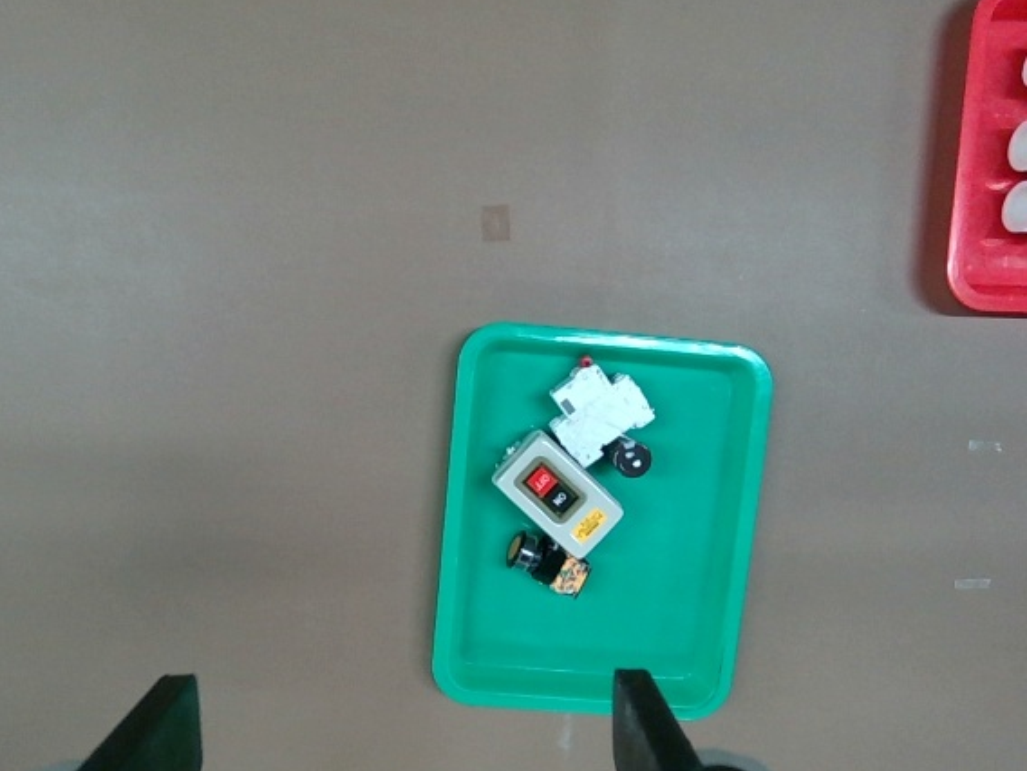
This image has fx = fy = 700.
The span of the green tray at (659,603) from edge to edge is 26 cm.
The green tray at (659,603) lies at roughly 63 cm from the camera.
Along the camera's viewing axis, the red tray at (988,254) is 60 cm out.
